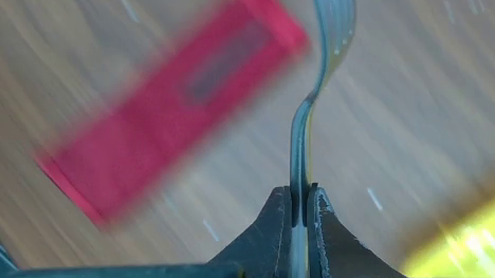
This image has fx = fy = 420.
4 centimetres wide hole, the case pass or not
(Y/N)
N

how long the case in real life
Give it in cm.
24.9 centimetres

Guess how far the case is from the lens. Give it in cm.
34.4 centimetres

